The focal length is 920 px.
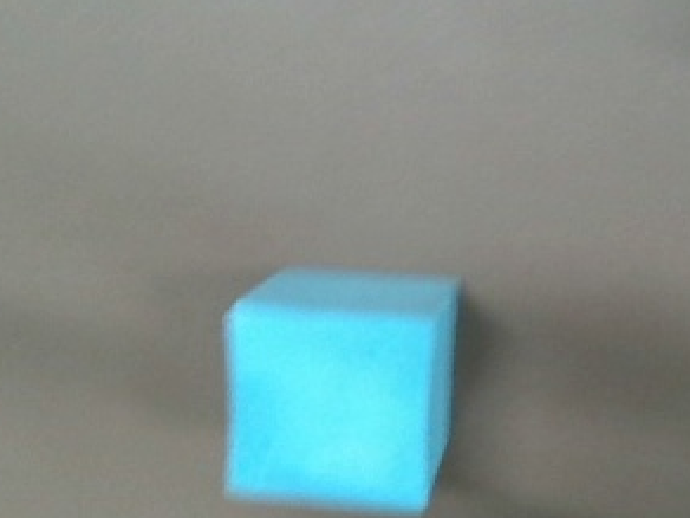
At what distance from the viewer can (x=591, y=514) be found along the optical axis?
1.041ft

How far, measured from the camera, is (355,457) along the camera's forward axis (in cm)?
26.6

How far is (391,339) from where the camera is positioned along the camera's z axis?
0.258 meters

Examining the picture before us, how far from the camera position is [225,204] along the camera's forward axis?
328 millimetres

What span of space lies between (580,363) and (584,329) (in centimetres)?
1.2

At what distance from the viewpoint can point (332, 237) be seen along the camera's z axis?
0.321 m

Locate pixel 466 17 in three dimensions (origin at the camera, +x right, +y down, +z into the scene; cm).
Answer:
(4.0, -7.9, 30.0)

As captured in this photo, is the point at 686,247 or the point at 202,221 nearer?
the point at 686,247

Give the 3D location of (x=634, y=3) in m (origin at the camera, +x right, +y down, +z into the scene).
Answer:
(0.092, -0.081, 0.287)

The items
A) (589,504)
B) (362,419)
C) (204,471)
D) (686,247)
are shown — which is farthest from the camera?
(204,471)

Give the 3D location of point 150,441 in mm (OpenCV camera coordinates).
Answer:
(-74, 69, 350)

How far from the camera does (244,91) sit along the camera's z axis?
1.049ft

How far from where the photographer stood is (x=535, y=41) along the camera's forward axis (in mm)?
296

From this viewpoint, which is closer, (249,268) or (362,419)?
(362,419)

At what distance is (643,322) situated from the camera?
0.303 meters

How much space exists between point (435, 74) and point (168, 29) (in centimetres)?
9.5

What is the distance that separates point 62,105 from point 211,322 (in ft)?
0.311

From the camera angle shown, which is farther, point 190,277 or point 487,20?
point 190,277

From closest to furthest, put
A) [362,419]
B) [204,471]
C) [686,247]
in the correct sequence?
1. [362,419]
2. [686,247]
3. [204,471]

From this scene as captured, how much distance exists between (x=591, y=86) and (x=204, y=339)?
16.3 centimetres

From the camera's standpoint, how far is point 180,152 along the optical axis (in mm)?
328

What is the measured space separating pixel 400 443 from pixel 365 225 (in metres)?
0.086

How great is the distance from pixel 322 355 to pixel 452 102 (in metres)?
0.100
